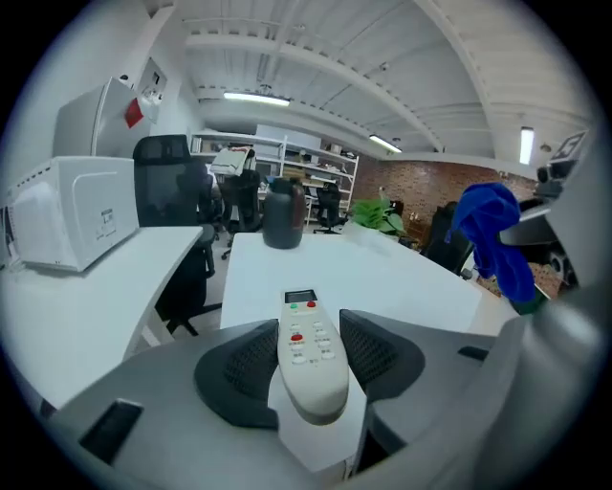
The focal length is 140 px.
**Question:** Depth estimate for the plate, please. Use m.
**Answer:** I don't see any plate in this image.

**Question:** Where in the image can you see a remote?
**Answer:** (309, 350)

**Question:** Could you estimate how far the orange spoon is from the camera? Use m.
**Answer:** No orange spoon in view, so I can't say.

